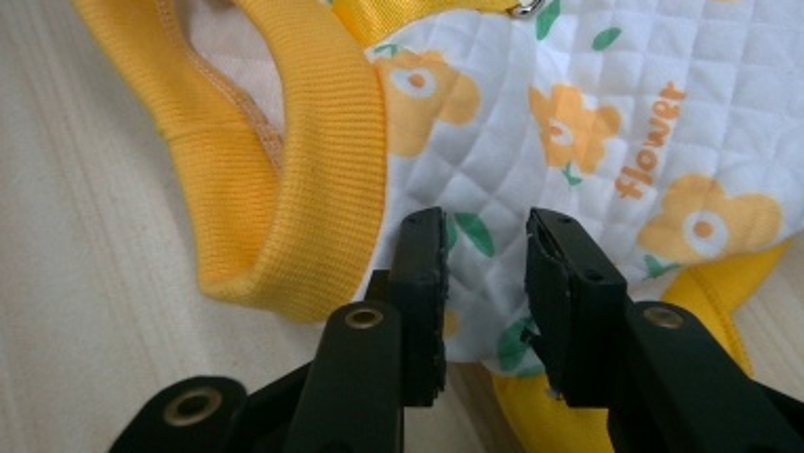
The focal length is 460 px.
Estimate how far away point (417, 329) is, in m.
0.071
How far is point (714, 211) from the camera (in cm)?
12.2
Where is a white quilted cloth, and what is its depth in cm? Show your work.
Position in the image: (670, 112)
Edges: (547, 7), (682, 264)
Size in pixels = √((682 − 547)² + (264 − 7)²) = 290 px
Real size ≈ 8.2 cm
Distance = focal length × real size ÷ size in pixels = 460 × 8.2 ÷ 290 = 13.0 cm
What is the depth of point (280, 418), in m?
0.061
